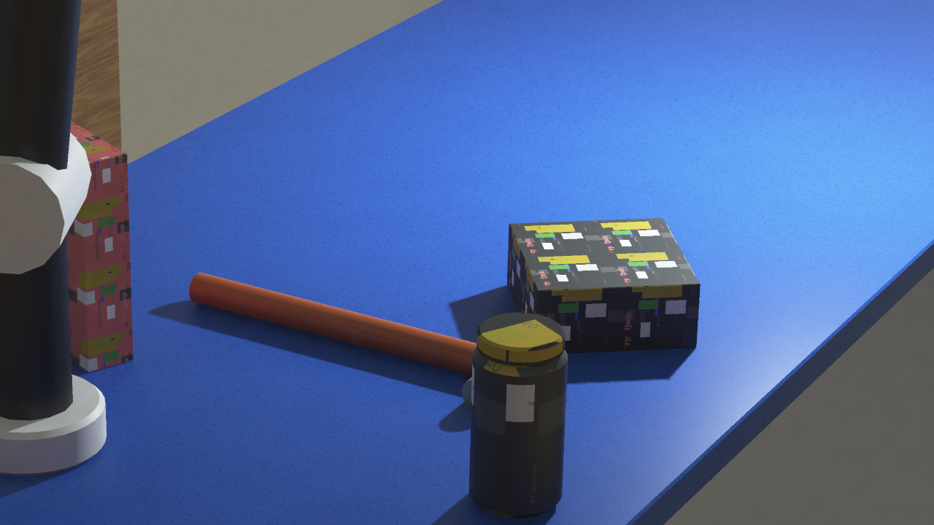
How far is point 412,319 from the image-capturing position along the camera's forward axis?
2200mm

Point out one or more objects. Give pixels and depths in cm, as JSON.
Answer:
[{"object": "hammer", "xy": [336, 324], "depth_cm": 214.3}, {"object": "box", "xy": [606, 283], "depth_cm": 213.6}]

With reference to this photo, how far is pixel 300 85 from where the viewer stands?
8.860ft

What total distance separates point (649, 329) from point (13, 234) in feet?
1.777

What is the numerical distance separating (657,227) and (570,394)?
0.731 feet

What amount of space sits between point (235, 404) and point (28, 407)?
17.9cm

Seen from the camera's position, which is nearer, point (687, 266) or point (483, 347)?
point (483, 347)

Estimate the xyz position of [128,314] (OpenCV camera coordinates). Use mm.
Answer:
(-263, 41, 2099)

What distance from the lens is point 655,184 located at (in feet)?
8.135

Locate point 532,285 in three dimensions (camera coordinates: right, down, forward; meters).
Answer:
(0.052, 0.018, 2.143)

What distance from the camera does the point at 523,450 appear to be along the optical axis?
1871 millimetres

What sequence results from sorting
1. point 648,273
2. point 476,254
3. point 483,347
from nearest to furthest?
point 483,347 → point 648,273 → point 476,254

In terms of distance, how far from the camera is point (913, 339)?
339.1 centimetres

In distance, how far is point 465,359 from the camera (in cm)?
209.3

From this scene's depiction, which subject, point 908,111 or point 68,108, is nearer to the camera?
point 68,108

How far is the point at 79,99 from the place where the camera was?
4304mm

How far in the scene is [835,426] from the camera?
3493mm

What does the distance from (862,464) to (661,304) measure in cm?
141.5
